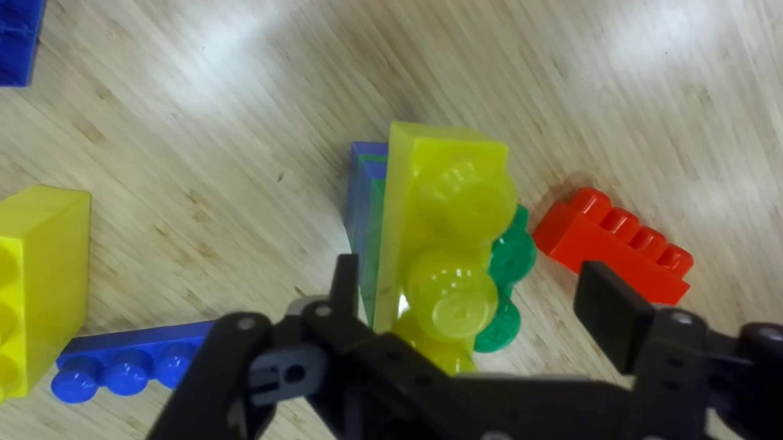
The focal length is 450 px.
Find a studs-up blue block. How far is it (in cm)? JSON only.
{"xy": [112, 361], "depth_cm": 29.9}
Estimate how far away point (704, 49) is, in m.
0.32
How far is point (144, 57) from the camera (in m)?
0.26
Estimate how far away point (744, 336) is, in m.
0.11
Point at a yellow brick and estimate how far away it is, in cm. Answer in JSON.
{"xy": [44, 212], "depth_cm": 24.2}
